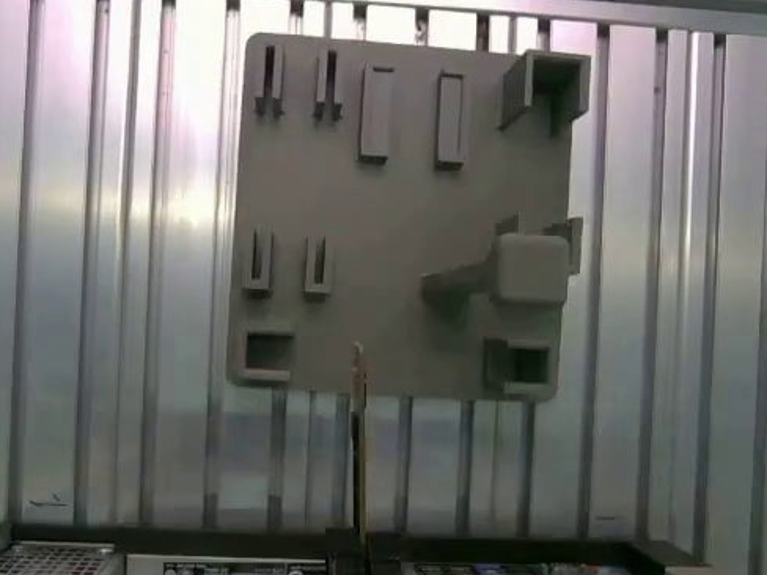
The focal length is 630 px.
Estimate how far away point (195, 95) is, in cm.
38.5
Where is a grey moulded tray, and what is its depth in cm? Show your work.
Position in the image: (407, 231)
Edges: (398, 395), (418, 47)
Apparent size = sqrt((418 - 398)**2 + (395 - 47)**2) = 349 px
Actual size ~ 21.6 cm
Depth = focal length * actual size / apparent size = 630 * 21.6 / 349 = 39.0 cm
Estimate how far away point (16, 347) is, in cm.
37.7
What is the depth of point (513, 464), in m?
0.396
